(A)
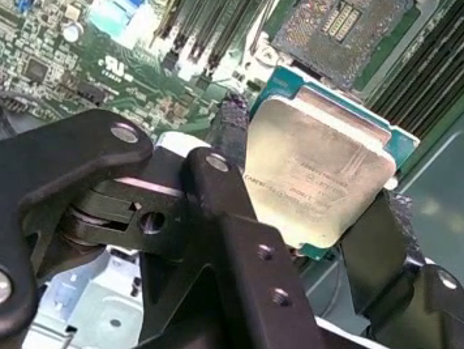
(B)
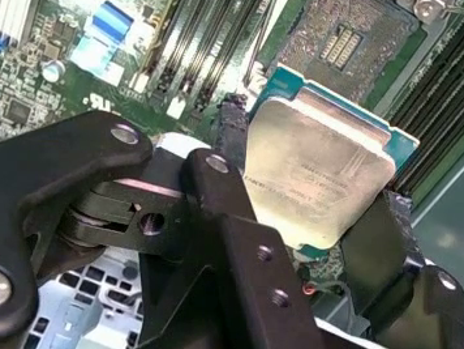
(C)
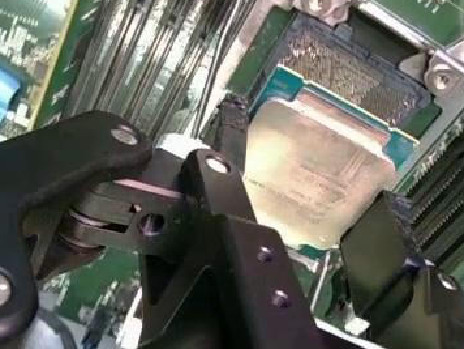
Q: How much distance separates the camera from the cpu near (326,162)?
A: 14.3 centimetres
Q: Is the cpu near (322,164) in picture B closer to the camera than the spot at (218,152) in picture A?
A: nope
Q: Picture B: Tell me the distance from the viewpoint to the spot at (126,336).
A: 25.6 centimetres
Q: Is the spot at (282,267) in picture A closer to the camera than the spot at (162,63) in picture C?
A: yep
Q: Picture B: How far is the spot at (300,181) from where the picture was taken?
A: 15.2 centimetres
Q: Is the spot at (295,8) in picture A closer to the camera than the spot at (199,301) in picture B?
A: nope
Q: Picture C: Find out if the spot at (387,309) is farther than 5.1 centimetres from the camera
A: yep
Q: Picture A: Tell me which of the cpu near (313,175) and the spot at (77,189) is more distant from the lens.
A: the cpu near (313,175)
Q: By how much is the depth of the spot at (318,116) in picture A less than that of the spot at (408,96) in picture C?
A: 2.7 centimetres
